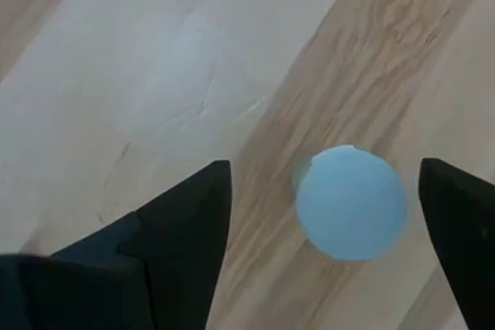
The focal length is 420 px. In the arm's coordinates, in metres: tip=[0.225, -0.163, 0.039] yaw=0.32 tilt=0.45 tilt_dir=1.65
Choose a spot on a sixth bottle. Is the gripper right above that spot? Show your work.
Sixth bottle: pixel (352, 201)
Where the gripper would land: (330, 179)
Gap right in the picture ≈ 0.006 m
Gap up in the picture ≈ -0.005 m
Picture right, in the arm's axes = (cos(yaw), sin(yaw)) = (cos(0.32), sin(0.32)) = (0.949, 0.315)
Picture up, in the arm's axes = (-sin(yaw), cos(yaw)) = (-0.315, 0.949)
Move = gap right · picture right + gap up · picture up = 0.006 · (0.949, 0.315) + (-0.005) · (-0.315, 0.949) = (0.007, -0.003) m
Target = tip + move = (0.225, -0.163) + (0.007, -0.003) = (0.232, -0.166) m
Length of the move = √(0.007² + (-0.003)²) = 0.008 m
Lined up (within 0.02 m)? 0.008 < 0.02, so yes
